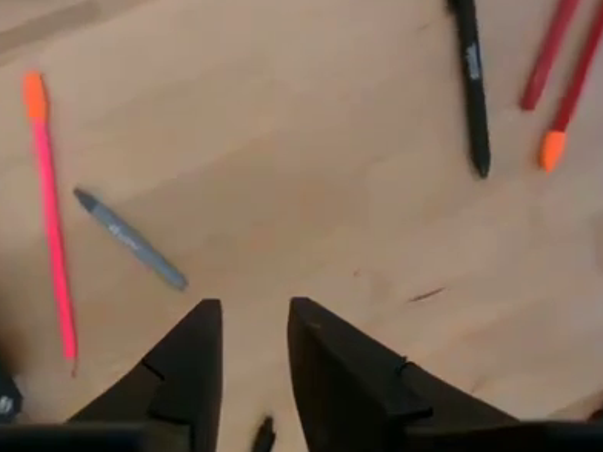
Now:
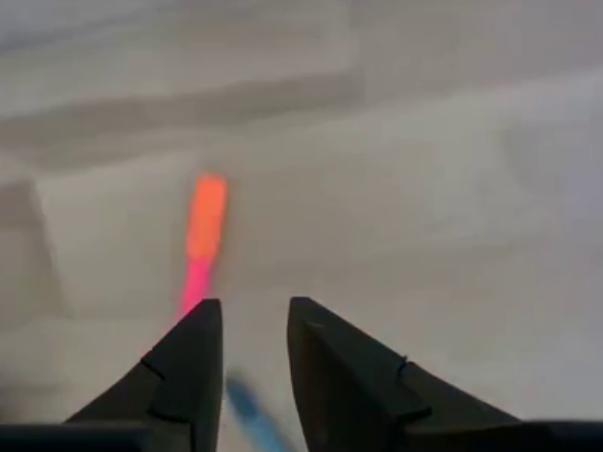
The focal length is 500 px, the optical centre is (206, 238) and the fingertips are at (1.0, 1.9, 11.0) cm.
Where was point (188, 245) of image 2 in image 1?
[29, 116]
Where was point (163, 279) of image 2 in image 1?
[21, 141]
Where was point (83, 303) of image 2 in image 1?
out of view
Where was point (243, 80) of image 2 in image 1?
[33, 16]
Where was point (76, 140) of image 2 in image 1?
out of view
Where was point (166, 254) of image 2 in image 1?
[19, 126]
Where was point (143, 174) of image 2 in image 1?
out of view
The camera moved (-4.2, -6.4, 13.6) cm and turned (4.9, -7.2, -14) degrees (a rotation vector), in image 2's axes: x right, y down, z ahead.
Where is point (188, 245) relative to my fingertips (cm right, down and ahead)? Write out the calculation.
Match in image 1: (29, 116)
Lens distortion: small
Without the rotation = (29, 116) rotated by (-4.9, 7.2, 14) degrees = (127, 134)
Disparity in y = 134 − 245 = -111 px
Pixels from centre = 134 − 238 = -104 px
Depth = (focal length × move down − pixels from centre × move ahead) / disparity = (500 × (-6.4) − (-104) × 13.6) / (-111) = (-3200 − (-1414.4)) / (-111) = -1785.6 / (-111) = 16.1 cm
Right of the camera = (x − centre x) × depth / focal length = (188 − 206) × 16.1 / 500 = -0.6 cm
Down from the camera = (y − centre y) × depth / focal length = (245 − 238) × 16.1 / 500 = 0.2 cm
Offset = (right, down, depth) − fingertips = (-0.6, 0.2, 16.1) − (1.0, 1.9, 11.0) = (-1.6, -1.7, 5.1) cm
Would closing now pinch that exact spot? no
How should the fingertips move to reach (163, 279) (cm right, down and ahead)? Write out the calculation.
Match in image 1: (21, 141)
Lens distortion: small
Without the rotation = (21, 141) rotated by (-4.9, 7.2, 14) degrees = (113, 155)
Disparity in y = 155 − 279 = -124 px
Pixels from centre = 155 − 238 = -83 px
Depth = (focal length × move down − pixels from centre × move ahead) / disparity = (500 × (-6.4) − (-83) × 13.6) / (-124) = (-3200 − (-1128.8)) / (-124) = -2071.2 / (-124) = 16.7 cm
Right of the camera = (x − centre x) × depth / focal length = (163 − 206) × 16.7 / 500 = -1.4 cm
Down from the camera = (y − centre y) × depth / focal length = (279 − 238) × 16.7 / 500 = 1.4 cm
Offset = (right, down, depth) − fingertips = (-1.4, 1.4, 16.7) − (1.0, 1.9, 11.0) = (-2.4, -0.5, 5.7) cm
Would closing now pinch that exact spot? no
